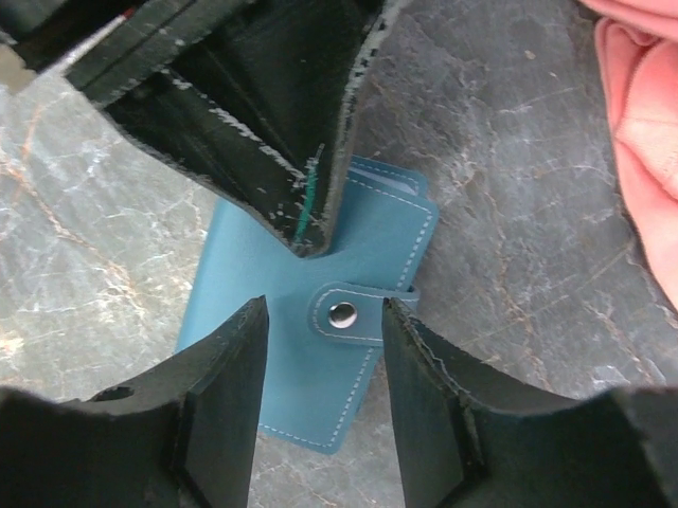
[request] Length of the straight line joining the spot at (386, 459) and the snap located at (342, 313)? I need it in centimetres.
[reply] It's about 8.3 cm.
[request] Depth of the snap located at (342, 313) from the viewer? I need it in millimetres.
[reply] 164 mm.
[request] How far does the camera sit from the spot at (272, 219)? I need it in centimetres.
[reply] Looks like 14.1 cm.
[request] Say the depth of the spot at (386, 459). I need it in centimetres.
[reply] That's 20.3 cm.
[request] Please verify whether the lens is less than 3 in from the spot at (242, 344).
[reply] no
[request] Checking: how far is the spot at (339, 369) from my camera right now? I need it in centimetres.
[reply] I'd estimate 17.0 cm.
